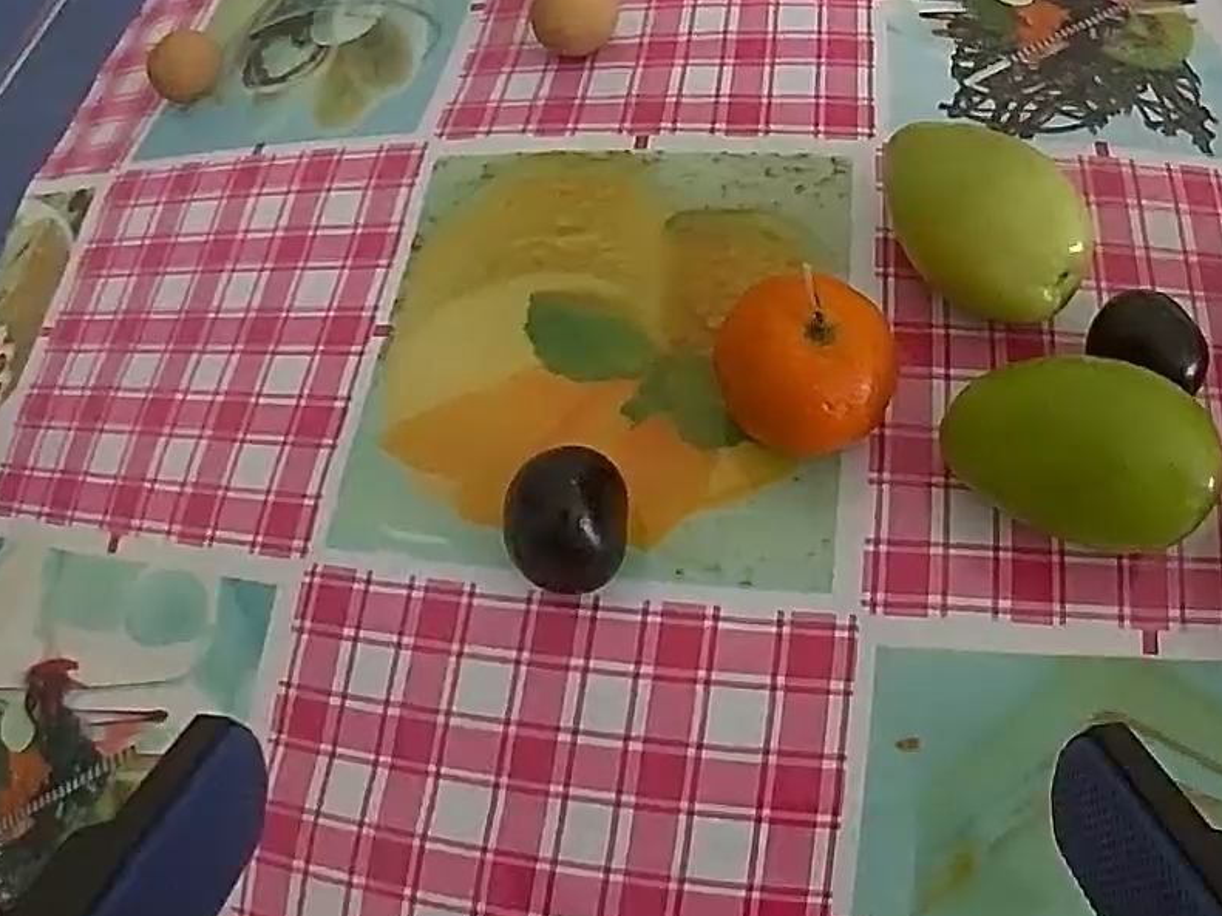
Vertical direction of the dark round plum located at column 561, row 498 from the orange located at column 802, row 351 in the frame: down
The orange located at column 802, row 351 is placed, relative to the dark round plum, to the right in this shot.
